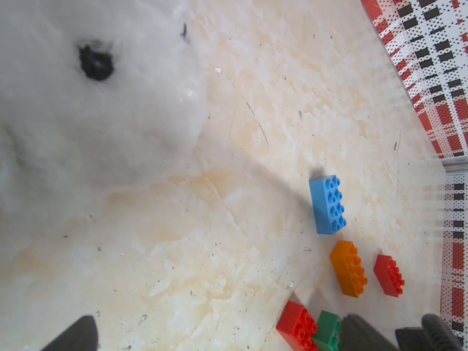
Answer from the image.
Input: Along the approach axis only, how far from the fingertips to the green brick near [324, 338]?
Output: approximately 10.4 centimetres
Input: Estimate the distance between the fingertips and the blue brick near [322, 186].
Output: approximately 24.2 centimetres
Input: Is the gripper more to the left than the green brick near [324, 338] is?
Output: yes
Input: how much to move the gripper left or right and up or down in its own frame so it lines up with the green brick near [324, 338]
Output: 11.1 centimetres right, then 16.0 centimetres down
